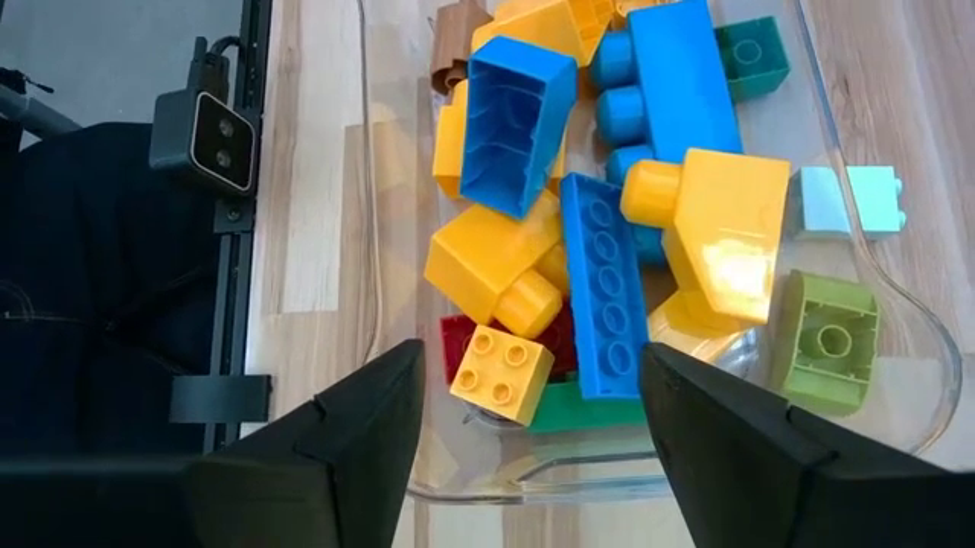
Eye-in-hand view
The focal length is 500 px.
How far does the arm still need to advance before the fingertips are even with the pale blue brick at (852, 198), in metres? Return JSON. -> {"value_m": 0.132}
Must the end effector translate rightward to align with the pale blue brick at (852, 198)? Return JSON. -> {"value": true}
